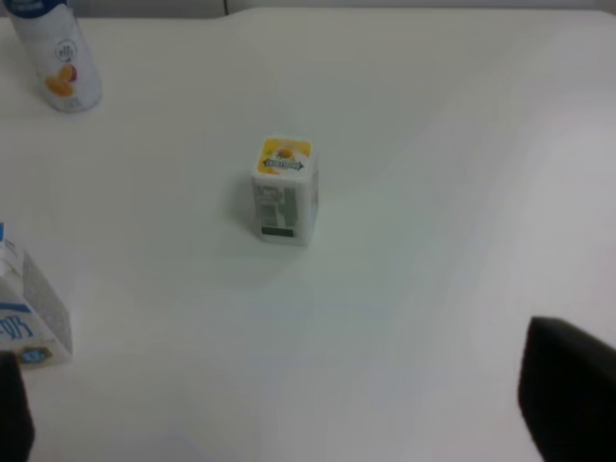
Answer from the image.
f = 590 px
the spot at (499, 212) depth:
19 inches.
range to the spot at (330, 432):
15 inches.
measured depth of the spot at (121, 80):
22 inches.
3D distance between the spot at (580, 324) and the spot at (366, 442):
7 inches.
camera depth of the spot at (366, 442):
15 inches.
